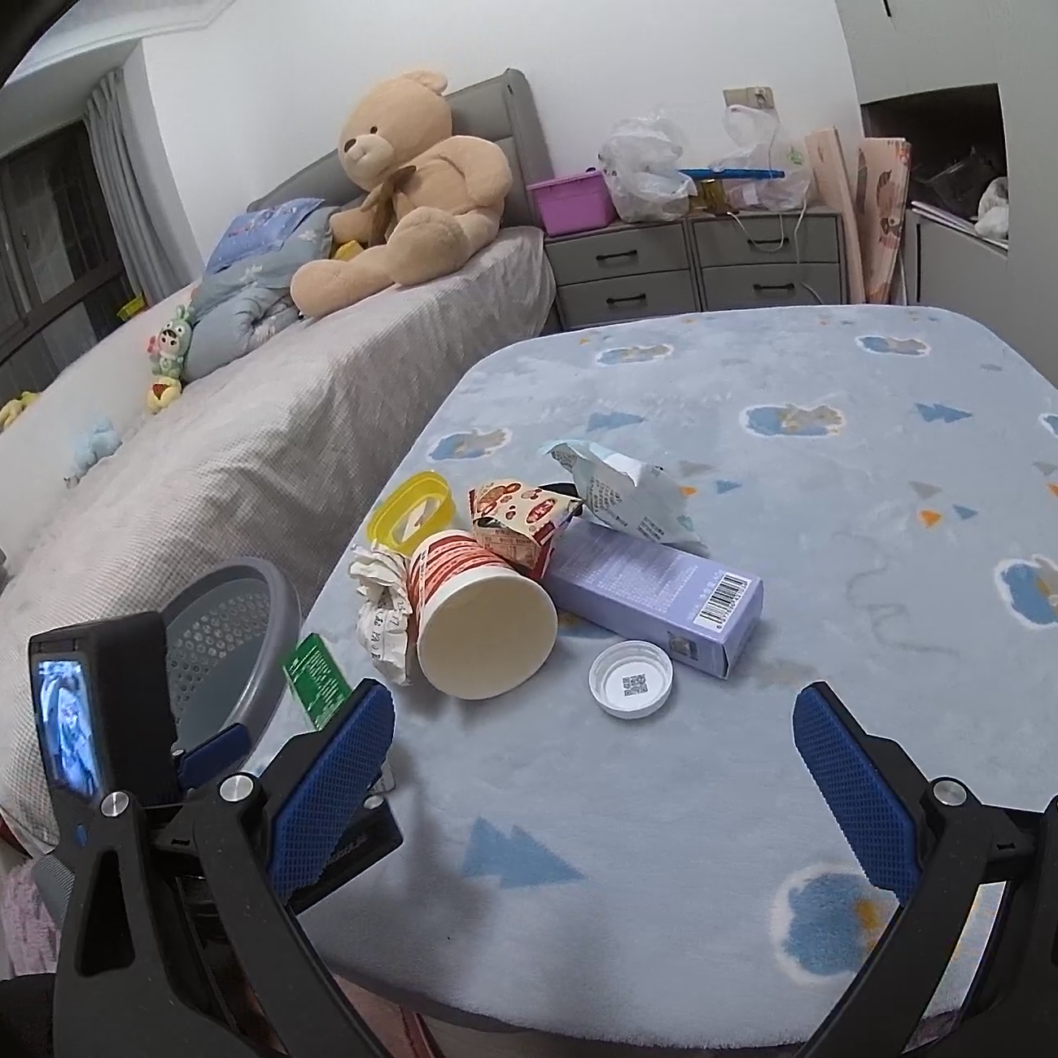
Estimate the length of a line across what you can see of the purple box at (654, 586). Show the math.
Physical span ≈ 5.0 cm
Opposite edges: (636, 638), (669, 547)
Span in pixels = √((669 − 636)² + (638 − 547)²) = 97 px
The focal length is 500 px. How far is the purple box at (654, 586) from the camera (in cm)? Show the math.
Distance = focal length × physical span / span in pixels = 500 × 5.0 / 97 = 25.8 cm
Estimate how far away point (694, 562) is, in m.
0.250
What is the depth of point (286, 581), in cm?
35.2
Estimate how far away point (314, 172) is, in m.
1.385
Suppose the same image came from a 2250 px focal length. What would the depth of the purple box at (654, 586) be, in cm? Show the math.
Distance = focal length × physical span / span in pixels = 2250 × 5.0 / 97 = 116.0 cm
